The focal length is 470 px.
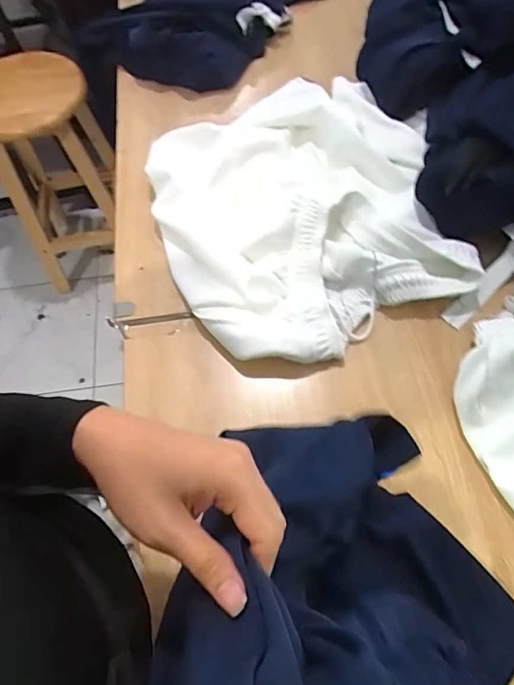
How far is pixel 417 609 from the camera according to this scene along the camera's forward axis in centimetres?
38.0

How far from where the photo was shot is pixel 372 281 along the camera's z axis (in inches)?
22.16

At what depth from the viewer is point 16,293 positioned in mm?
1656

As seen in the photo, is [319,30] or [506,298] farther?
[319,30]

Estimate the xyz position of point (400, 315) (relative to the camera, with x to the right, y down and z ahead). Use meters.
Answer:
(0.175, -0.033, 0.570)

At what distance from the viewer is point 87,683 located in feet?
1.04

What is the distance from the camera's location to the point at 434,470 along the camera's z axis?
1.590 feet

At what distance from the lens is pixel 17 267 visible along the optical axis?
1711 mm

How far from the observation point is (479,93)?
0.61m

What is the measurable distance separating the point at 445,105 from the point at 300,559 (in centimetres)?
59.7

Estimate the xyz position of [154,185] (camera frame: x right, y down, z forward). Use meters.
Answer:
(-0.143, -0.218, 0.650)

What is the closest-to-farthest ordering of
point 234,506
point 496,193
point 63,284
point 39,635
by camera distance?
1. point 234,506
2. point 39,635
3. point 496,193
4. point 63,284

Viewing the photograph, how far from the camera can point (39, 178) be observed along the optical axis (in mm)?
1605

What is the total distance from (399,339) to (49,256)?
1314 millimetres

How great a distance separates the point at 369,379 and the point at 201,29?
2.109ft

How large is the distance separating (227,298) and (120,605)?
12.95 inches

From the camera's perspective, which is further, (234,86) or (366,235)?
(234,86)

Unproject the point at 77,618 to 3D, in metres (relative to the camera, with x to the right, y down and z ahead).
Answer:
(-0.127, 0.196, 0.332)

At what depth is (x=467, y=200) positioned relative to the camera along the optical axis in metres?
0.57

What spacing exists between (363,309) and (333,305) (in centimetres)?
3.9

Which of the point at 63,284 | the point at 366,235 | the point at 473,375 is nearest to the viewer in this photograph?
the point at 473,375

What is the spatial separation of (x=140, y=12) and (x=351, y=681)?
3.207 ft
